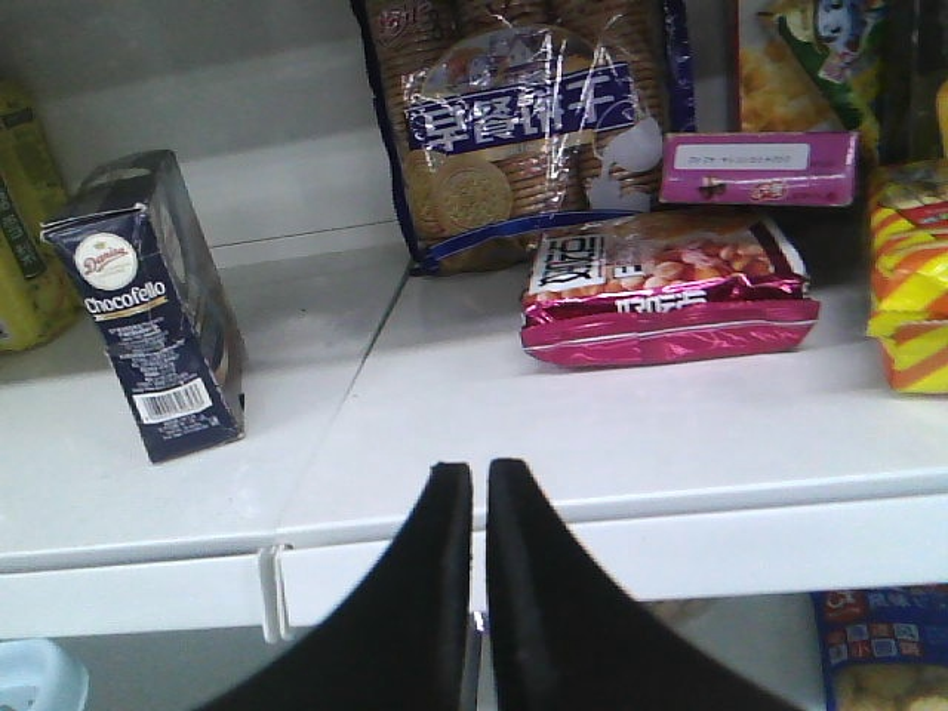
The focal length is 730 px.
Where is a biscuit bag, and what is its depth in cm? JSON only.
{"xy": [525, 110], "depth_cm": 44.5}
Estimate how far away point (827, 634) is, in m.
0.51
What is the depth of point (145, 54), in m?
0.55
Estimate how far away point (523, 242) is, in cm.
46.9
